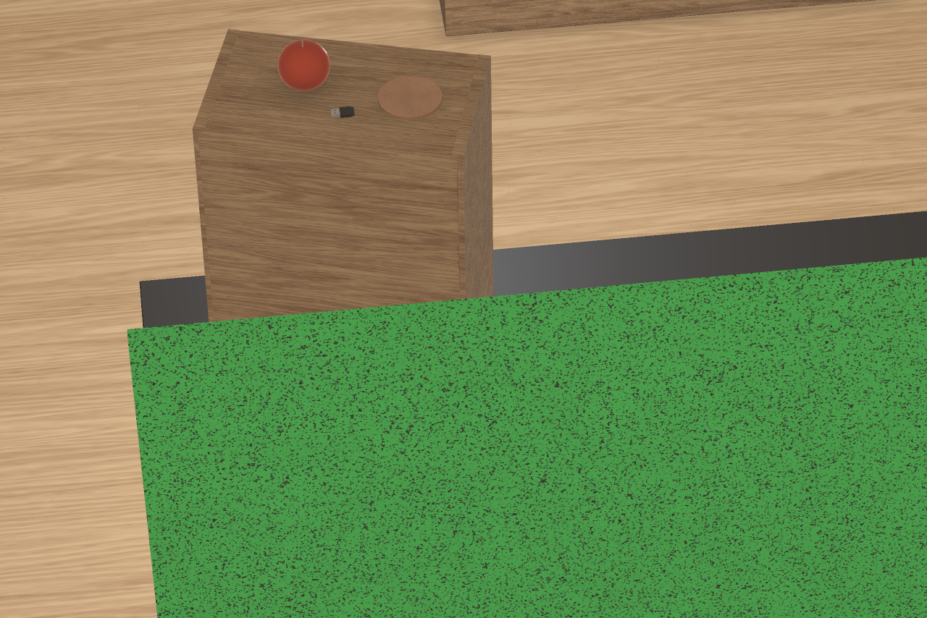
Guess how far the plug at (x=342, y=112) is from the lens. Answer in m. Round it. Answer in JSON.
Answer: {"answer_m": 4.9}
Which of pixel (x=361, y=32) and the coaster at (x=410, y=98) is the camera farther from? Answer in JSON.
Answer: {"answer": "pixel (x=361, y=32)"}
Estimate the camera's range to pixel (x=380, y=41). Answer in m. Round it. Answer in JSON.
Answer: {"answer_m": 7.0}
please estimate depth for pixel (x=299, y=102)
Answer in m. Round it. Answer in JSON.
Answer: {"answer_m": 4.9}
